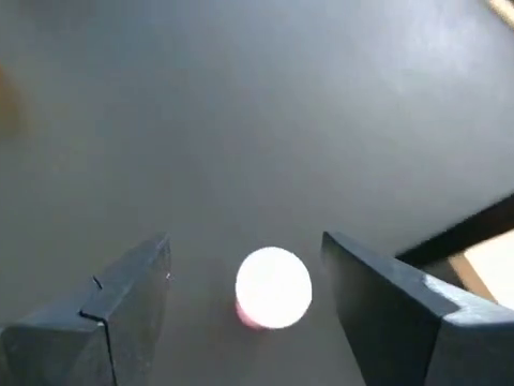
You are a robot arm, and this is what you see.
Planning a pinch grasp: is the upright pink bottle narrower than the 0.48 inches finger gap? No.
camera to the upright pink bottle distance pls 4.9 inches.
